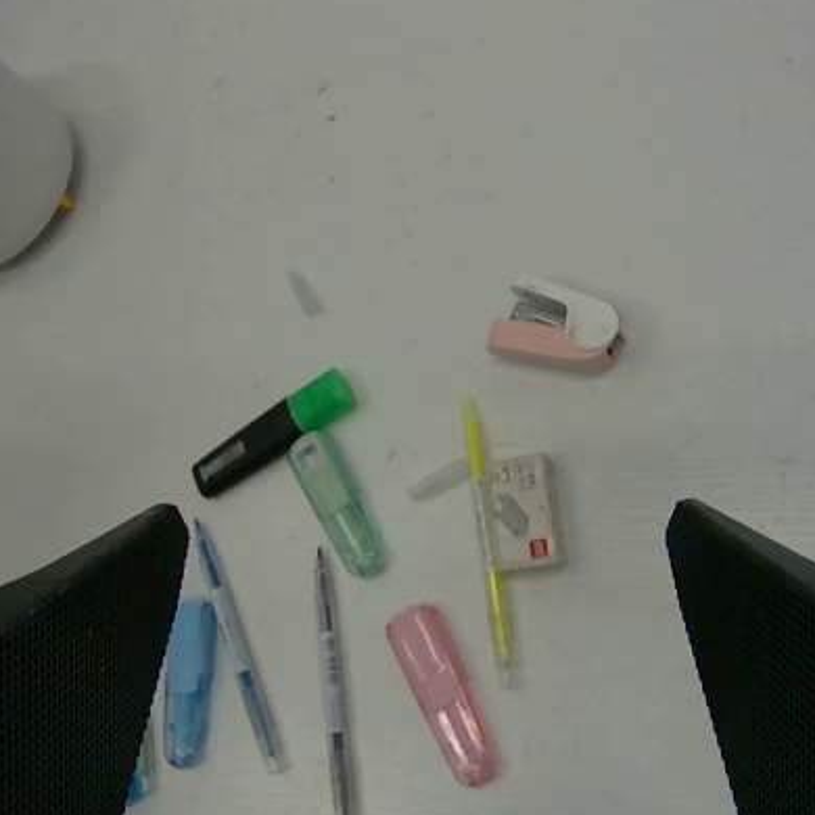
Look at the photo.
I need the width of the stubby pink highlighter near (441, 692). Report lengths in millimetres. 26 mm, roughly.
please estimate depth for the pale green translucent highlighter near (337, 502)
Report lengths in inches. Close to 17.0 in.
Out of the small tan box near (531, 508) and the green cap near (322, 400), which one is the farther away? The green cap lies farther out.
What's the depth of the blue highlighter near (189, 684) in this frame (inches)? 17.0 in, roughly.
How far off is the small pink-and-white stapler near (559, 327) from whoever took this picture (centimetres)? 40.2 cm from the camera.
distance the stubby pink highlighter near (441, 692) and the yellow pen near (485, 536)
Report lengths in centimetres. Somewhere around 7.6 cm.
